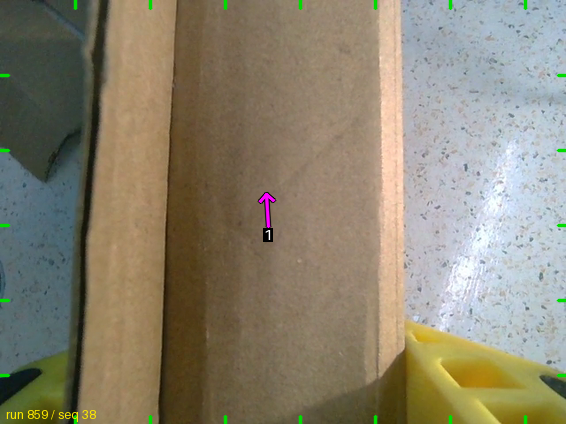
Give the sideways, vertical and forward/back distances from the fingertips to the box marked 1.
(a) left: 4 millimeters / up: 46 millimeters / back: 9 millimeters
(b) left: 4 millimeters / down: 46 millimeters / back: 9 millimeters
(a) left: 4 millimeters / up: 46 millimeters / back: 9 millimeters
